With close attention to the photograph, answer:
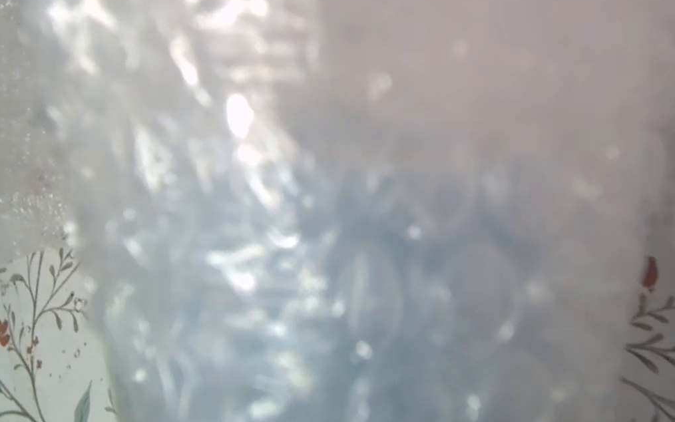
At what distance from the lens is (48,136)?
0.27 meters

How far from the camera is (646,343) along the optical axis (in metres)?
0.14

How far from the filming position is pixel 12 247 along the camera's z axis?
0.26m

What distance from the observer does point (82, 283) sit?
238 millimetres

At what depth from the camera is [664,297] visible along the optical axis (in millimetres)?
140

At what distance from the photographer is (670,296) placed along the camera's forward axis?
140 millimetres

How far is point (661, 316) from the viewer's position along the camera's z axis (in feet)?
0.46

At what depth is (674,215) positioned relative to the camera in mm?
143
